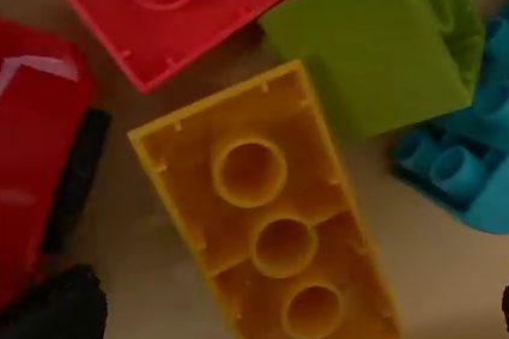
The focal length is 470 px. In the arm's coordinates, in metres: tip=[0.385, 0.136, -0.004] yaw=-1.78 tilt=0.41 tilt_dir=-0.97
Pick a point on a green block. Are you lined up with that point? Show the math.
Green block: at (379, 36)
Going straight down, the gripper lands at: (301, 294)
Gap right in the picture: about 0.013 m
Gap up in the picture: about 0.051 m
Picture right, in the arm's axes = (cos(yaw), sin(yaw)) = (cos(-1.78), sin(-1.78)) = (-0.208, -0.978)
Picture up, in the arm's axes = (-sin(yaw), cos(yaw)) = (0.978, -0.208)
Move = gap right * picture right + gap up * picture up = 0.013 * (-0.208, -0.978) + 0.051 * (0.978, -0.208) = (0.047, -0.023) m
New position = tip + move = (0.385, 0.136) + (0.047, -0.023) = (0.432, 0.113) m
Length of the move = sqrt(0.047^2 + (-0.023)^2) = 0.052 m
Lined up (within 0.02 m)? 0.052 >= 0.02, so no
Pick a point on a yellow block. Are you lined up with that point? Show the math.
Yellow block: at (283, 246)
Going straight down, the gripper lands at: (301, 294)
Gap right in the picture: about -0.003 m
Gap up in the picture: about 0.011 m
Picture right, in the arm's axes = (cos(yaw), sin(yaw)) = (cos(-1.78), sin(-1.78)) = (-0.208, -0.978)
Picture up, in the arm's axes = (-sin(yaw), cos(yaw)) = (0.978, -0.208)
Move = gap right * picture right + gap up * picture up = -0.003 * (-0.208, -0.978) + 0.011 * (0.978, -0.208) = (0.011, 0.001) m
New position = tip + move = (0.385, 0.136) + (0.011, 0.001) = (0.396, 0.137) m
Length of the move = sqrt(0.011^2 + 0.001^2) = 0.011 m
Lined up (within 0.02 m)? 0.011 < 0.02, so yes
